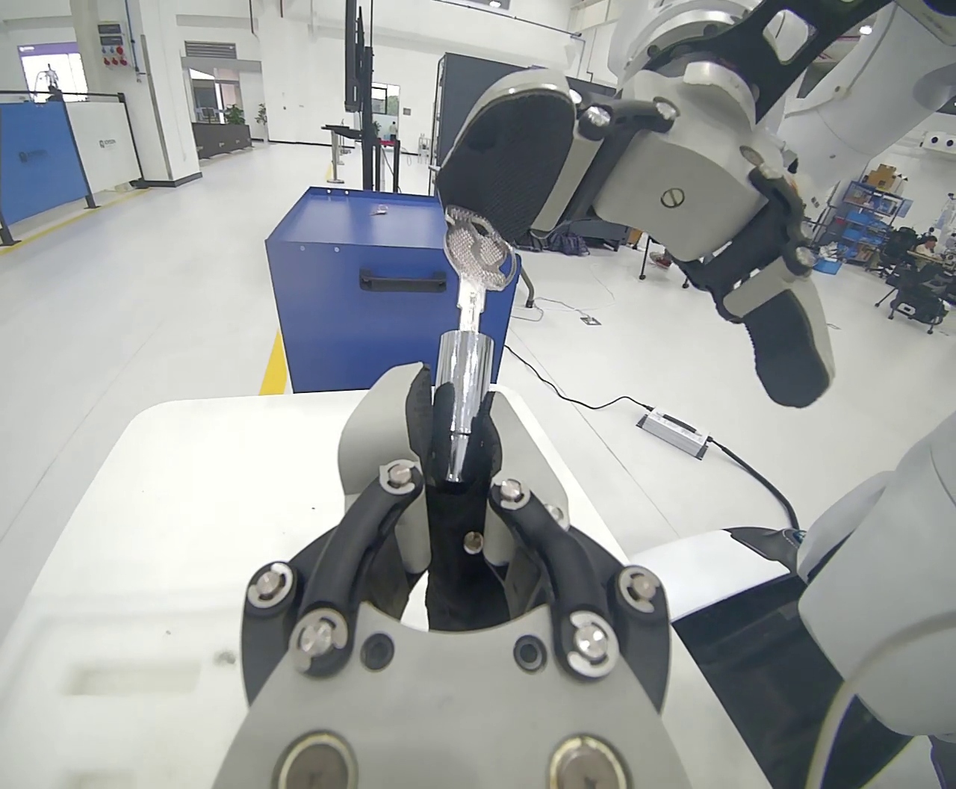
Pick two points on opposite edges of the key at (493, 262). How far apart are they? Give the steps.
Actual size ≈ 2.4 cm
Edges: (455, 270), (515, 259)
Apparent size = √((515 - 455)² + (270 - 259)²) = 61 px
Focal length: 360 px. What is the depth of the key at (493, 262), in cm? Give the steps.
Distance from the camera = focal length × actual size / apparent size = 360 × 2.4 / 61 = 14.2 cm
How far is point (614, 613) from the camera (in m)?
0.069
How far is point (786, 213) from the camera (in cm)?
11.8
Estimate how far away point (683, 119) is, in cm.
12.8
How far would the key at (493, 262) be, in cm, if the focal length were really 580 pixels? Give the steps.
Distance from the camera = focal length × actual size / apparent size = 580 × 2.4 / 61 = 22.8 cm
